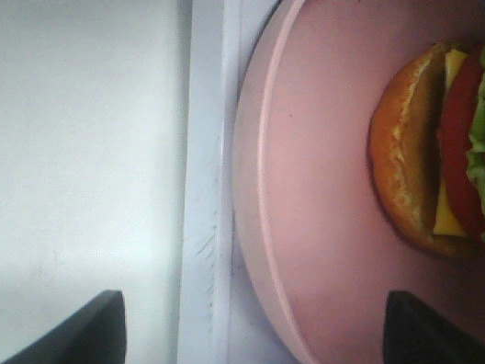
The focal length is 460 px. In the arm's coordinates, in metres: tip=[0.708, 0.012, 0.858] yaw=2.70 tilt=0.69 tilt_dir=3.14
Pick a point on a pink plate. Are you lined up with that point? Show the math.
Pink plate: at (331, 183)
Spot straight below the gripper: (109, 254)
Gap right in the picture ≈ 0.086 m
Gap up in the picture ≈ 0.032 m
Picture right, in the arm's axes = (cos(yaw), sin(yaw)) = (cos(2.70), sin(2.70)) = (-0.904, 0.427)
Picture up, in the arm's axes = (-sin(yaw), cos(yaw)) = (-0.427, -0.904)
Move = gap right × picture right + gap up × picture up = 0.086 × (-0.904, 0.427) + 0.032 × (-0.427, -0.904) = (-0.091, 0.008) m
New position = tip + move = (0.708, 0.012) + (-0.091, 0.008) = (0.617, 0.020) m
Distance to move = √((-0.091)² + 0.008²) = 0.091 m
Lined up (within 0.02 m)? 0.091 ≥ 0.02, so no
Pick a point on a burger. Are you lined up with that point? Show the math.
Burger: at (464, 157)
Spot straight below the gripper: (109, 254)
Gap right in the picture ≈ 0.117 m
Gap up in the picture ≈ 0.044 m
Picture right, in the arm's axes = (cos(yaw), sin(yaw)) = (cos(2.70), sin(2.70)) = (-0.904, 0.427)
Picture up, in the arm's axes = (-sin(yaw), cos(yaw)) = (-0.427, -0.904)
Move = gap right × picture right + gap up × picture up = 0.117 × (-0.904, 0.427) + 0.044 × (-0.427, -0.904) = (-0.125, 0.010) m
New position = tip + move = (0.708, 0.012) + (-0.125, 0.010) = (0.583, 0.022) m
Distance to move = √((-0.125)² + 0.010²) = 0.125 m
Lined up (within 0.02 m)? 0.125 ≥ 0.02, so no
